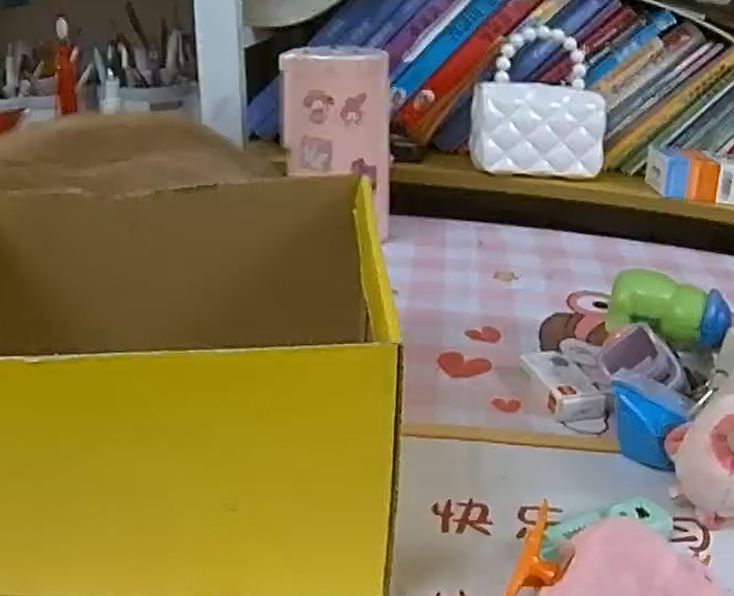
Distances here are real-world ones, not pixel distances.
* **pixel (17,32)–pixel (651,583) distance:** 1064 millimeters
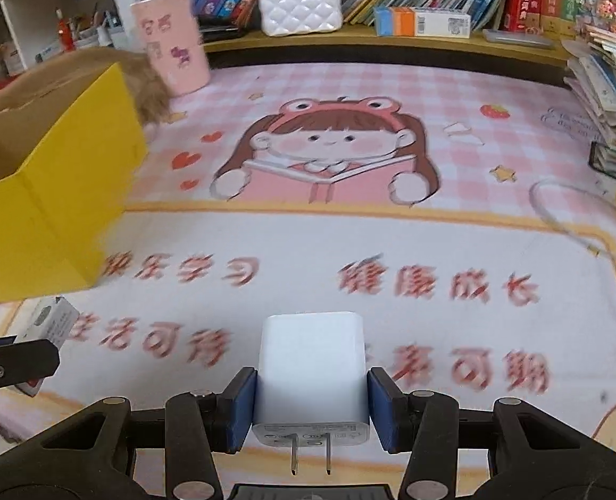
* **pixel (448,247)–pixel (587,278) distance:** 113 millimeters
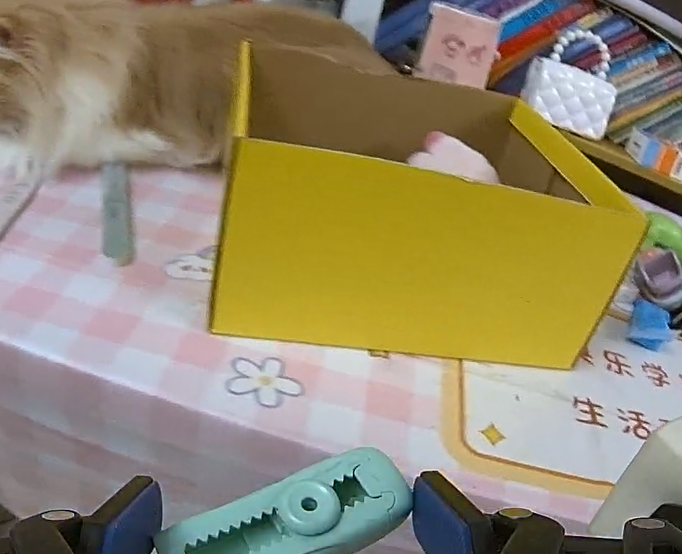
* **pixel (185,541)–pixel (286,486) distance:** 26 millimeters
